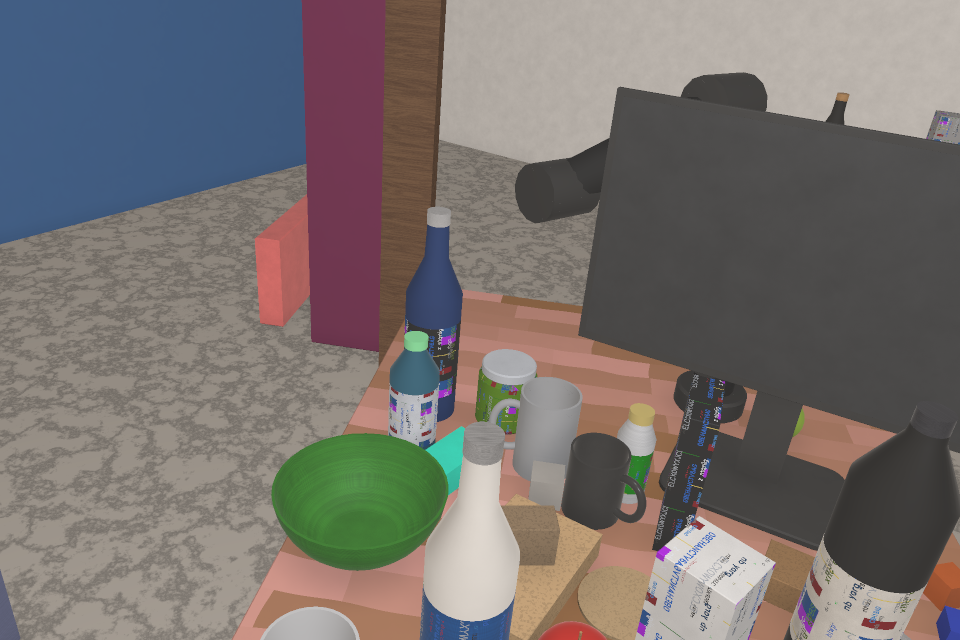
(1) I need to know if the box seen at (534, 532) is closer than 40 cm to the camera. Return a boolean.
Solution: False
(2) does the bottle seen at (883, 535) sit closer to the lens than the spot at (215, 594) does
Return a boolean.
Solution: True
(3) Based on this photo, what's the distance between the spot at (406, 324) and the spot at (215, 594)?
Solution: 90.1 cm
